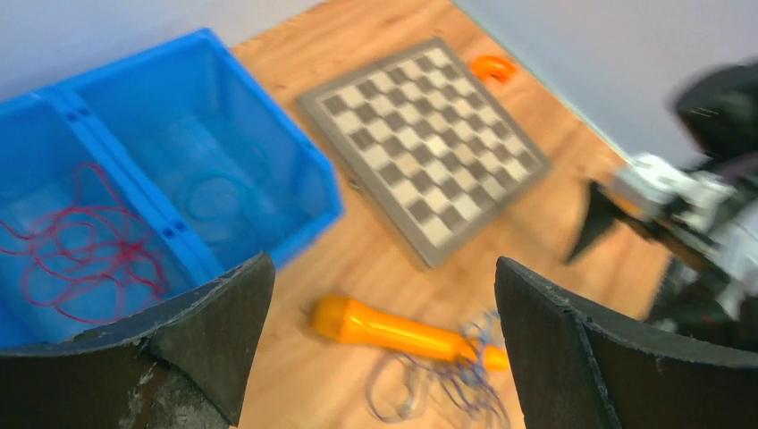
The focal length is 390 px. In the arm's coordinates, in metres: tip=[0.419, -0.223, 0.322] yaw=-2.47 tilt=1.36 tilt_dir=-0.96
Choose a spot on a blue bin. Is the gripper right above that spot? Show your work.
Blue bin: at (304, 179)
Going straight down, the gripper lands at: (309, 355)
Offset right in the picture: about -0.028 m
Offset up in the picture: about 0.177 m
Picture right, in the arm's axes = (cos(yaw), sin(yaw)) = (cos(-2.47), sin(-2.47)) = (-0.783, -0.622)
Picture up, in the arm's axes = (-sin(yaw), cos(yaw)) = (0.622, -0.783)
Move = offset right * picture right + offset up * picture up = -0.028 * (-0.783, -0.622) + 0.177 * (0.622, -0.783) = (0.132, -0.121) m
New position = tip + move = (0.419, -0.223) + (0.132, -0.121) = (0.551, -0.344) m
Distance to move = sqrt(0.132^2 + (-0.121)^2) = 0.179 m
Lined up (within 0.02 m)? 0.179 >= 0.02, so no
